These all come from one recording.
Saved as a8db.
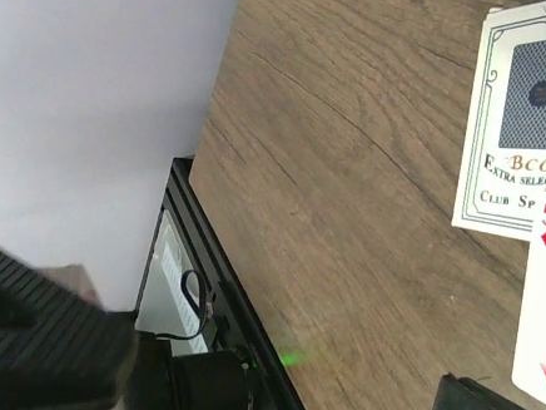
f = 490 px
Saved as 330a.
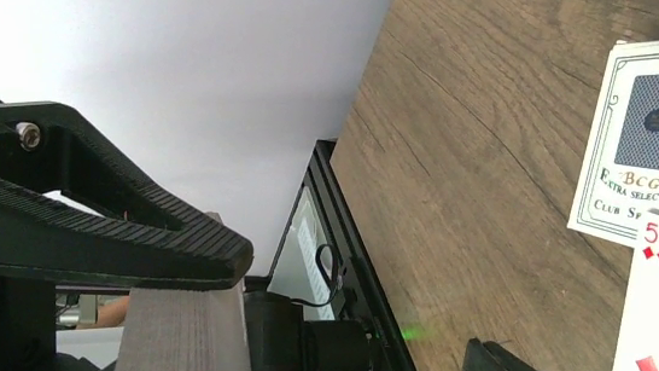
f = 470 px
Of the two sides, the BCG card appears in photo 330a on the right.
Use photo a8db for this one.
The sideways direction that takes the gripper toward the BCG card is right.
